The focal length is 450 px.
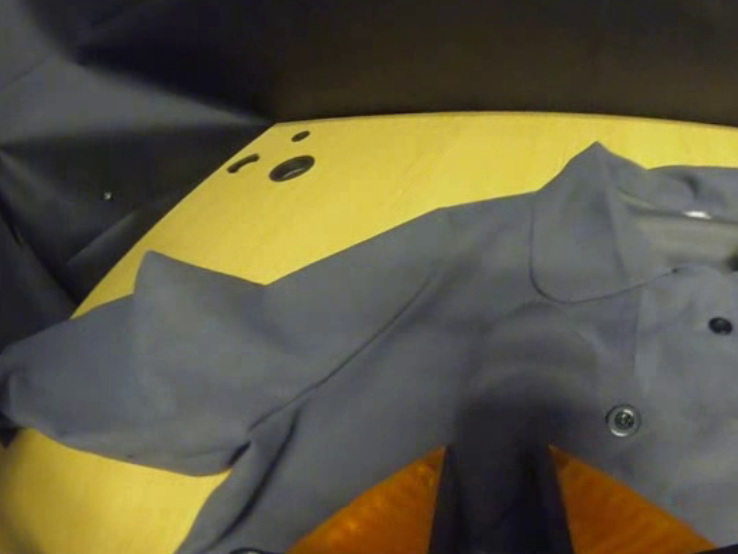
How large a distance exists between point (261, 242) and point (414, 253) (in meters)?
0.163

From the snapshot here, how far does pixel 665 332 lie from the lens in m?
0.196

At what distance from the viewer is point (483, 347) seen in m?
0.229

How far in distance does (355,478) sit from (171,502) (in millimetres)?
133

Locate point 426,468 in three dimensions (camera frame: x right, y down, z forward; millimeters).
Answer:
(15, 68, 125)

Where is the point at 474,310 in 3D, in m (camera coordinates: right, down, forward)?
(0.062, 0.023, 0.255)

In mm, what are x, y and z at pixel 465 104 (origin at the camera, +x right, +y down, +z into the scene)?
(103, -226, 460)

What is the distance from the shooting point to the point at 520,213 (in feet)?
1.009

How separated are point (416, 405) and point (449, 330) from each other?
5.7 cm

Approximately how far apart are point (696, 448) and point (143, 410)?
30.9 centimetres

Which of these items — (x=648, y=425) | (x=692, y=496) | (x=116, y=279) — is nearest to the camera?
(x=692, y=496)

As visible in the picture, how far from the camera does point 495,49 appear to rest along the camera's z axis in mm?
367

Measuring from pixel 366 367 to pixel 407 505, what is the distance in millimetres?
146

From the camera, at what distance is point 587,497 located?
0.091m

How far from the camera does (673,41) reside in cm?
26.9

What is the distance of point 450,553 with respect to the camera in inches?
3.06

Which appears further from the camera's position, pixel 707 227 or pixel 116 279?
pixel 116 279

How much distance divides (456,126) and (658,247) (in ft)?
0.935

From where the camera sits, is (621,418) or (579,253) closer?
(621,418)

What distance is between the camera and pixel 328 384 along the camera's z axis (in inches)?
9.70

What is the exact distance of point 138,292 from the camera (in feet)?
0.898

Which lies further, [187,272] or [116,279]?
[116,279]

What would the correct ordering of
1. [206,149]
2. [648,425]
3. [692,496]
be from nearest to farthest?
1. [692,496]
2. [648,425]
3. [206,149]
